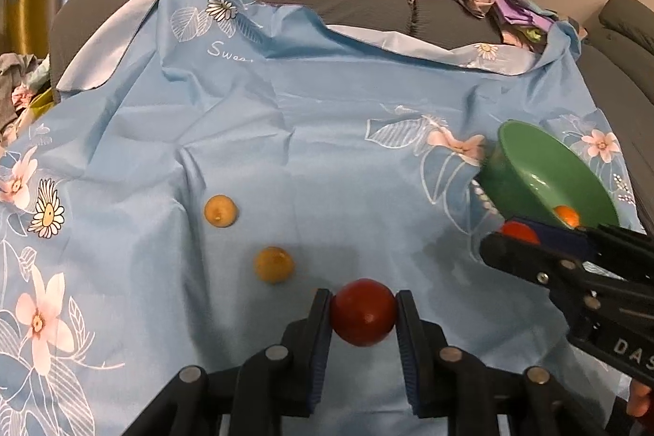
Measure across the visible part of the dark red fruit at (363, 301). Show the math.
True size ≈ 2.7 cm
Edge pixels: (363, 278), (363, 346)
Size in the image = 346 - 278 = 68 px
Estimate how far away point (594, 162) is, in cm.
55.2
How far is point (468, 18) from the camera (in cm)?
53.8
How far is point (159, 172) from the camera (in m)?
0.194
